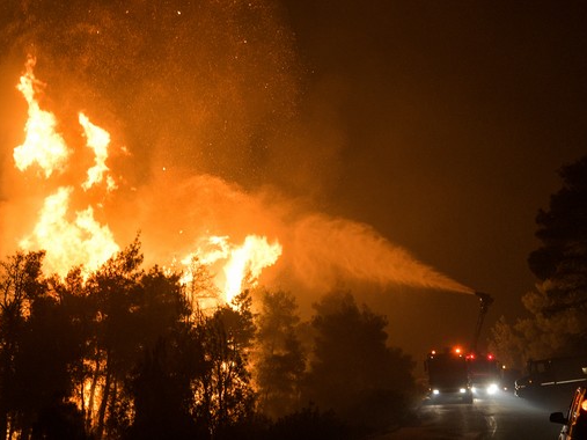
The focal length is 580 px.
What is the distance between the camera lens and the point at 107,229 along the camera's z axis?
56.2 m

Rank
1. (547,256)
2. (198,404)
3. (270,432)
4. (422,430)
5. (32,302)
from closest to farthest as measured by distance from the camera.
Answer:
(198,404), (270,432), (422,430), (32,302), (547,256)

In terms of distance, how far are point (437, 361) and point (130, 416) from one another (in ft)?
115

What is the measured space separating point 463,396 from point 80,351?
29293mm

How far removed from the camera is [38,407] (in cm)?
2949

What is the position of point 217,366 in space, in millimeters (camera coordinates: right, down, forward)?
(-2667, 5101, 19926)

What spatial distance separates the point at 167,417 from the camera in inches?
643

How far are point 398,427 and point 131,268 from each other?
19.8 m

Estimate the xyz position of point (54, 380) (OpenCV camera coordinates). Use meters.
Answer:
(-12.74, 8.57, 30.16)

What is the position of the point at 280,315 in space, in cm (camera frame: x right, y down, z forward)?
(-146, 1068, 6431)

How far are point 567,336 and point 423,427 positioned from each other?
41410 millimetres

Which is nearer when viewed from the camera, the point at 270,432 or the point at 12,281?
the point at 270,432

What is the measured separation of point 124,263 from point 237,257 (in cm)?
2158

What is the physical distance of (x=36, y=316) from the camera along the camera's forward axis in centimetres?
3325

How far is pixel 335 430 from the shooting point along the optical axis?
2460 cm

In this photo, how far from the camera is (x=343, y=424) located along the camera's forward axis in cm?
2599

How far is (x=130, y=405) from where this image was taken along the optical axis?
1756 cm

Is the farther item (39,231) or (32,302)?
(39,231)

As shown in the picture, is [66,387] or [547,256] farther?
[547,256]

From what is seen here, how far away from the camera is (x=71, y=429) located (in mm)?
13020

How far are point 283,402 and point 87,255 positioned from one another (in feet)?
79.6

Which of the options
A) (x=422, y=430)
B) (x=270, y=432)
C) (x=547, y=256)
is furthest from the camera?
(x=547, y=256)

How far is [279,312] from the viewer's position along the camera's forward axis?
64.3m
